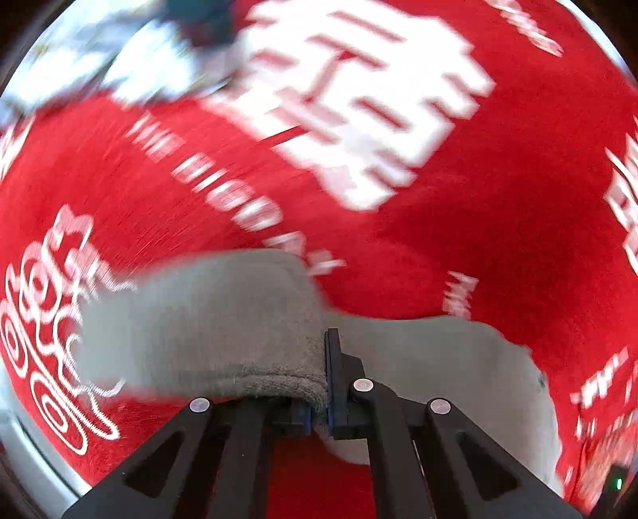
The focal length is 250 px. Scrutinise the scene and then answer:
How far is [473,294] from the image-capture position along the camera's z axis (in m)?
0.286

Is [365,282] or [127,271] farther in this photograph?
[365,282]

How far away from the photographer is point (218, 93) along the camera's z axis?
0.261 m

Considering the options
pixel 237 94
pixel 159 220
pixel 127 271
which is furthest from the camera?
pixel 237 94

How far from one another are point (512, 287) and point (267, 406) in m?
0.342

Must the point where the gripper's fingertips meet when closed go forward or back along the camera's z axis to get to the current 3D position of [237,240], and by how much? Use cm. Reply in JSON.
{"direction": "forward", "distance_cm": 4.8}

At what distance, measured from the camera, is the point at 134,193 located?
0.152 metres

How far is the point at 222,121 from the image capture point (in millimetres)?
234

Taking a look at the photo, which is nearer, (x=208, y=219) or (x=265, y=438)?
(x=265, y=438)

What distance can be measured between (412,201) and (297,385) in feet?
0.902

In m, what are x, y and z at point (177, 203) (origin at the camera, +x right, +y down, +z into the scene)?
(-0.114, -0.054, 0.167)

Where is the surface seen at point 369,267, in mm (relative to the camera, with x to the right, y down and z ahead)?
(51, -4, 259)

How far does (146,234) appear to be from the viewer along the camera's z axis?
146 millimetres

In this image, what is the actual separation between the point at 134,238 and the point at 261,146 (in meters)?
0.169

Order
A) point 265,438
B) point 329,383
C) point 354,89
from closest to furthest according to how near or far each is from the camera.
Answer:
point 265,438 → point 329,383 → point 354,89

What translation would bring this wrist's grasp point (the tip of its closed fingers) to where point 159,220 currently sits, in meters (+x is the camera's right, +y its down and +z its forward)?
(-0.122, -0.074, 0.024)

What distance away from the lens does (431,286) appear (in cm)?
26.8

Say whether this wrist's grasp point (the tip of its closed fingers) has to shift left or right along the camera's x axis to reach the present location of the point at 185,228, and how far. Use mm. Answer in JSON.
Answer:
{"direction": "left", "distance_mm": 101}

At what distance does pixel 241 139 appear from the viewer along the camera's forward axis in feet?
0.764

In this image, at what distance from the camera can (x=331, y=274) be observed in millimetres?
212

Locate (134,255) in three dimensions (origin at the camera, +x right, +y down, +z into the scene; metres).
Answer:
(-0.131, -0.011, 0.136)

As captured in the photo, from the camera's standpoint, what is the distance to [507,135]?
199 millimetres

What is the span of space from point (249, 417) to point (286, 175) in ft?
0.739

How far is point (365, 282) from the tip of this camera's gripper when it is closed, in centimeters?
12.4

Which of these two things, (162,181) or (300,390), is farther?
(162,181)

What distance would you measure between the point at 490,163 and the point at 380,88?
0.520 ft

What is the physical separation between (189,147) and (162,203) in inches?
3.01
